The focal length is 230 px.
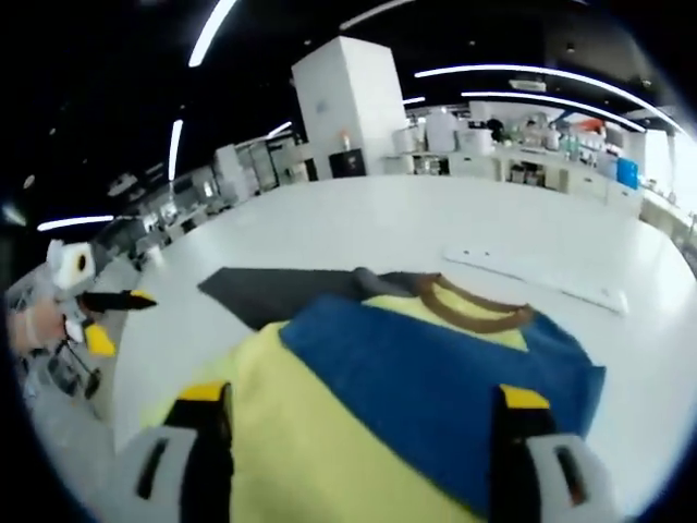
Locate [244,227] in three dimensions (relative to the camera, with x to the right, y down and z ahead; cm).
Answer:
(-41.4, -19.1, 73.7)

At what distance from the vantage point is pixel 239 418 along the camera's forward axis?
158 mm

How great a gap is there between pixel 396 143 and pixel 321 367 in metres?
2.587

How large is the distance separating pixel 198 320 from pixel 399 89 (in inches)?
142.10

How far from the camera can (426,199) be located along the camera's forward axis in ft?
1.739

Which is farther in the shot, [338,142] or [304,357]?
[338,142]

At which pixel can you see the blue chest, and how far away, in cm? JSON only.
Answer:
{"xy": [436, 375], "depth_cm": 16.2}

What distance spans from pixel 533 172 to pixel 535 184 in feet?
0.788

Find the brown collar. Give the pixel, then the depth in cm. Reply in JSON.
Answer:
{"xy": [474, 315], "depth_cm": 20.7}

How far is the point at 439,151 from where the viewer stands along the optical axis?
1.898 m

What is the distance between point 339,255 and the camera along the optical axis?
376 mm

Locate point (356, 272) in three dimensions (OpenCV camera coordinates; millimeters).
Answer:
(-3, -9, 307)

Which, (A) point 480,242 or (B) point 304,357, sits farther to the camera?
(A) point 480,242

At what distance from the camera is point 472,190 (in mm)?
550

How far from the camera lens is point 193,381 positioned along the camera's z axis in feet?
0.661

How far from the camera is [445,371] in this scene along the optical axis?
162 mm

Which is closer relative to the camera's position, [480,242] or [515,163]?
[480,242]

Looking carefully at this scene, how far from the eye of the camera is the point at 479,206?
1.446 feet

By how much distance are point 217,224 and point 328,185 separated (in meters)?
0.616
